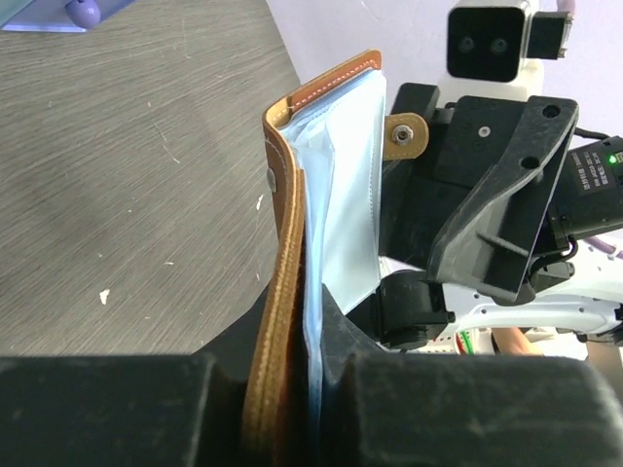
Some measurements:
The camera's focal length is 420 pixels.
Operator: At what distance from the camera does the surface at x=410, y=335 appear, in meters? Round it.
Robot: 0.47m
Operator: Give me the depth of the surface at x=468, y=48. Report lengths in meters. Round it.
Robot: 0.23m
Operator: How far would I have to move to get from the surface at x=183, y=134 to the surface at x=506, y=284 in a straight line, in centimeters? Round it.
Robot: 30cm
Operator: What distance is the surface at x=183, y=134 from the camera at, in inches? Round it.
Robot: 15in
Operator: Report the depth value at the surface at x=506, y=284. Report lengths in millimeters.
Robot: 190mm
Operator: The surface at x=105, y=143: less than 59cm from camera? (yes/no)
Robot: yes
